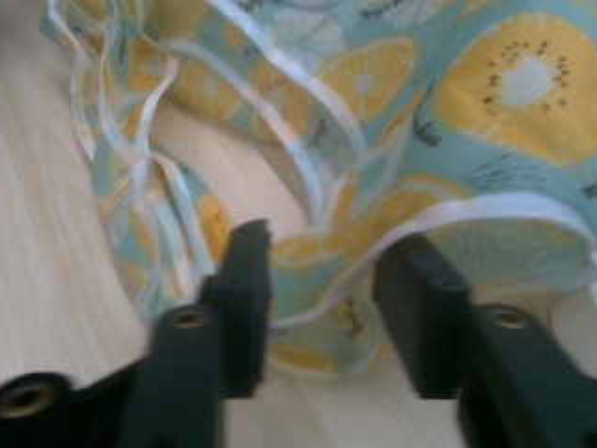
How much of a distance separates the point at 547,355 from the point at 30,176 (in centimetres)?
24.2

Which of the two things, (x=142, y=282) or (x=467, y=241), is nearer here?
(x=467, y=241)

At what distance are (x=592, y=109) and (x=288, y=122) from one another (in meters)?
0.138

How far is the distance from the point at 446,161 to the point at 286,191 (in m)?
0.127

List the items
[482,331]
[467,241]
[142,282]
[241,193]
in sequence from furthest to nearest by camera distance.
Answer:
[241,193] > [142,282] > [467,241] > [482,331]

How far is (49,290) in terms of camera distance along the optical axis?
0.595 ft

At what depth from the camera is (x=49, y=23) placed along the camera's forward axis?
252 millimetres

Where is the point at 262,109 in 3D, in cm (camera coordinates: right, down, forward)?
(-1.9, -6.0, 21.0)

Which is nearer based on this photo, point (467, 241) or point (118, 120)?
point (467, 241)

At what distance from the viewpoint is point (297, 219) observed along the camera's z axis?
8.07 inches

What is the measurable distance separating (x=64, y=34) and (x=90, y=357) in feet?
0.660

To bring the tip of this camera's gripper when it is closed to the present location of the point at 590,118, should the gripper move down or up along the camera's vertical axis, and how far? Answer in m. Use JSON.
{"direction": "up", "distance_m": 0.030}

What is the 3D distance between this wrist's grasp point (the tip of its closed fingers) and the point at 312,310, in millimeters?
21

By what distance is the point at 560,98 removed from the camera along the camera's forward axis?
92 millimetres

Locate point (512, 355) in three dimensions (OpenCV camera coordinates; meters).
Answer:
(0.032, 0.020, 0.061)

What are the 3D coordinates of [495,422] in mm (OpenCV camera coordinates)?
(30, 30, 63)

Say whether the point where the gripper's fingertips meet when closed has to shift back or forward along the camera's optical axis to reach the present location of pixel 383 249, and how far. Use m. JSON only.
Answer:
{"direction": "back", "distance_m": 0.020}

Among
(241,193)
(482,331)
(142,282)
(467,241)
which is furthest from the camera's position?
(241,193)

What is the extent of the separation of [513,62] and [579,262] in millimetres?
48

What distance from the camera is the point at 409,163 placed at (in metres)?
0.098

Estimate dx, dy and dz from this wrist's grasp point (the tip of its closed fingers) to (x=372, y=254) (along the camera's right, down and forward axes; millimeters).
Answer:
(12, 1, -18)

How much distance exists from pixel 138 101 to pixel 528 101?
198 millimetres

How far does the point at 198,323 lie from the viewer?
67mm

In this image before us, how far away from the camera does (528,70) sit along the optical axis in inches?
3.69

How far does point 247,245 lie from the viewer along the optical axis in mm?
92

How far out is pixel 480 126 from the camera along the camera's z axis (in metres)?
0.093

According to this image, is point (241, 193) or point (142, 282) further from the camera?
point (241, 193)
